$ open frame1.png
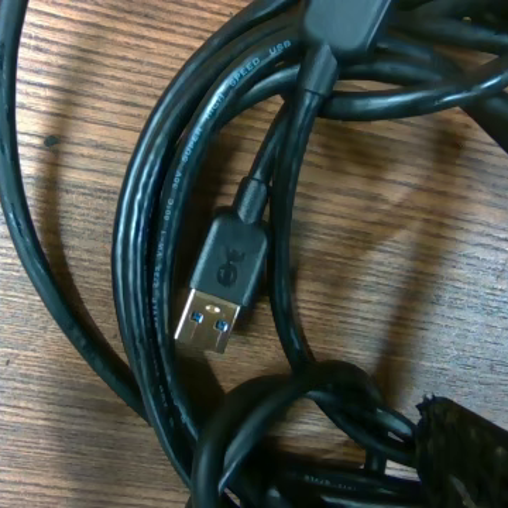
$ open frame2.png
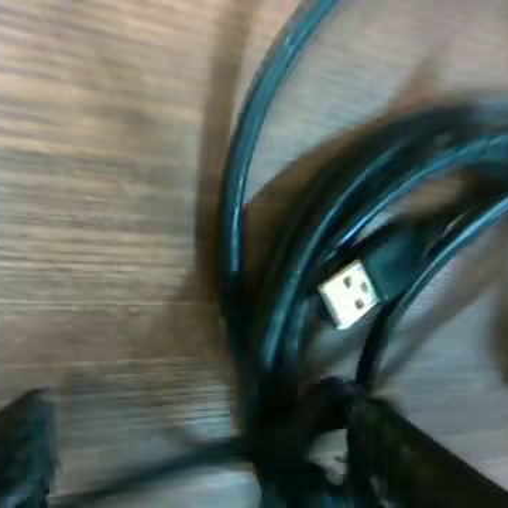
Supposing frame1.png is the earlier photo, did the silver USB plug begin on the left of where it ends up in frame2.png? Yes
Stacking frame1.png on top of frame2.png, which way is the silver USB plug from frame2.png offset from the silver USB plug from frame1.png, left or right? Right
